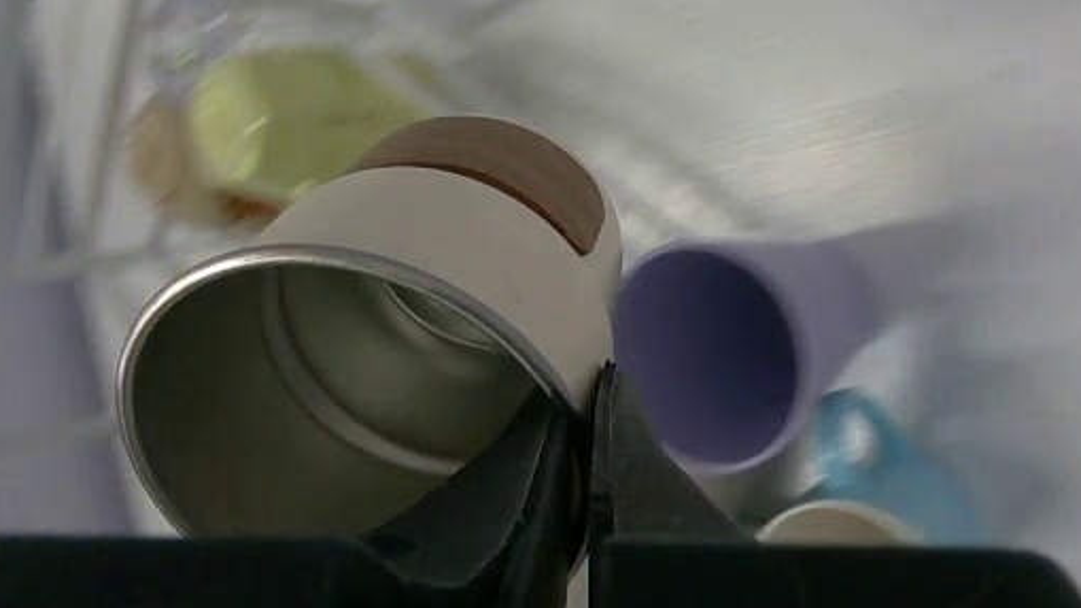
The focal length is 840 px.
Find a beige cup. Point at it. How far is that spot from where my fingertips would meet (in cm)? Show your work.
Where the fingertips would meet: at (587, 386), depth ≈ 14.9 cm
Beige cup: at (829, 521), depth ≈ 31.7 cm
Ahead = object depth - fingertip depth = 31.7 - 14.9 = 16.8 cm
Right of the fingertips ≈ 8.6 cm
Down from the fingertips ≈ 7.3 cm
Total distance = √(ahead² + right² + down²) = √(16.8² + 8.6² + 7.3²) = 20.2 cm
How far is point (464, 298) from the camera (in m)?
0.118
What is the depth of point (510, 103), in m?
0.489
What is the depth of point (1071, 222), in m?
0.349
